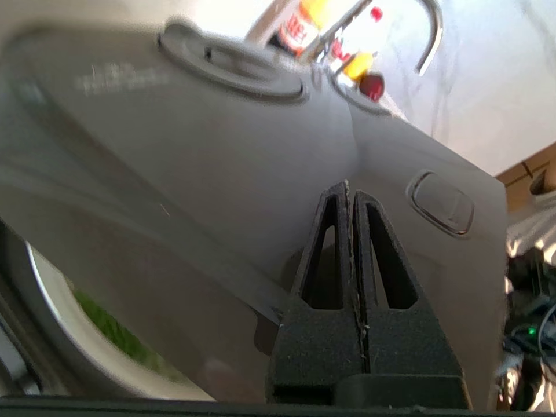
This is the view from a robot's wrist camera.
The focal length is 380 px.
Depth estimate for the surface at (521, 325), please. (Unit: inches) The estimated depth of the surface at (521, 325) from the camera is 19.3 in.
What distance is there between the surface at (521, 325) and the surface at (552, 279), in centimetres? The real-world distance between the surface at (521, 325) and the surface at (552, 279) is approximately 7.8 cm.
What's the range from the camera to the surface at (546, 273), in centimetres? The surface at (546, 273) appears at a camera distance of 46.6 cm.
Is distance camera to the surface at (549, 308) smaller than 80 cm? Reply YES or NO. YES
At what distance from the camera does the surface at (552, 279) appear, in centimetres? In camera coordinates, the surface at (552, 279) has a depth of 46.3 cm.
